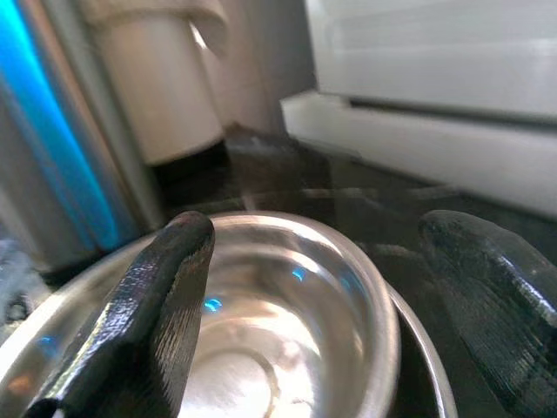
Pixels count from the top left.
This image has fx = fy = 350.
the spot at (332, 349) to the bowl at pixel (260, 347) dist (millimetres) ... 37
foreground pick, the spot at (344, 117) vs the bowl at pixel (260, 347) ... bowl at pixel (260, 347)
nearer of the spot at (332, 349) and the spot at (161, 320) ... spot at (161, 320)
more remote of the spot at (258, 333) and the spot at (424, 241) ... spot at (258, 333)
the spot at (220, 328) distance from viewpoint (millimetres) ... 177
